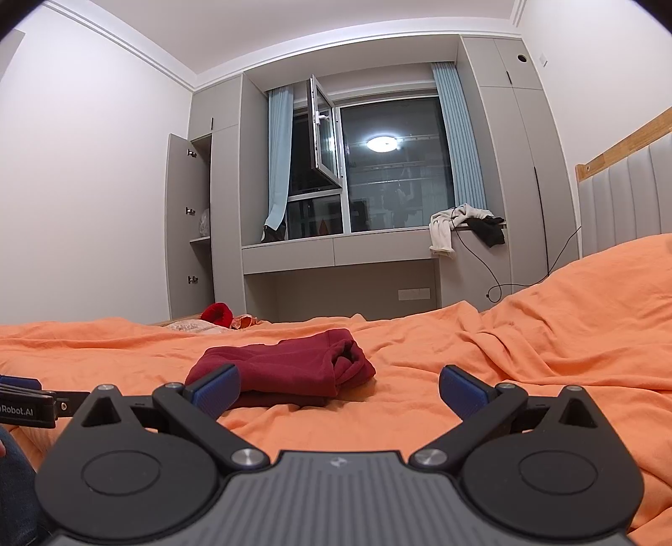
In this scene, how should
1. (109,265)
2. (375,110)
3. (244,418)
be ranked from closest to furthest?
(244,418), (109,265), (375,110)

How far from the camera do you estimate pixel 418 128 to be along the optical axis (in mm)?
2680

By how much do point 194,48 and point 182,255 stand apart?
6.278ft

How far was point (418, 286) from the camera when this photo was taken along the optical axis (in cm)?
248.3

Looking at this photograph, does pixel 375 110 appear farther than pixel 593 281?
Yes

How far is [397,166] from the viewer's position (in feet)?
9.042

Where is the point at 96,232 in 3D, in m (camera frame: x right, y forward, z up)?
(-1.552, 1.507, 0.383)

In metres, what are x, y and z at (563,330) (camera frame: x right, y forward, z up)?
(0.364, 0.412, -0.061)

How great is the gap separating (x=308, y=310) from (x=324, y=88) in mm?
2150

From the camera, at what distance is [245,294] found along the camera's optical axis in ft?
7.350

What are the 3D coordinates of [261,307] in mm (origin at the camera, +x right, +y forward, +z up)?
(-637, 2462, -117)

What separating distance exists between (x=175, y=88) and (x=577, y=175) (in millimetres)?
3099

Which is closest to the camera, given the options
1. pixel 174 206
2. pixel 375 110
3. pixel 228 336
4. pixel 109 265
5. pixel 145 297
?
pixel 228 336

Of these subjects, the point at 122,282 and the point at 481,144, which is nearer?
the point at 122,282

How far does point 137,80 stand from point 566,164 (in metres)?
3.280

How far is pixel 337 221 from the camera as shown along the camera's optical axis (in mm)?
2827

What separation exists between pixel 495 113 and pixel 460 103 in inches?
23.46

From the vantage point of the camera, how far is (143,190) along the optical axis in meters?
1.881

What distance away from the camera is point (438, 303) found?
2.275 meters

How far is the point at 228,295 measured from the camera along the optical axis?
2266 mm

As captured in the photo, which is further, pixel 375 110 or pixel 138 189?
pixel 375 110

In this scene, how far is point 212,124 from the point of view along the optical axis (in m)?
2.252

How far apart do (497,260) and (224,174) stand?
6.894ft
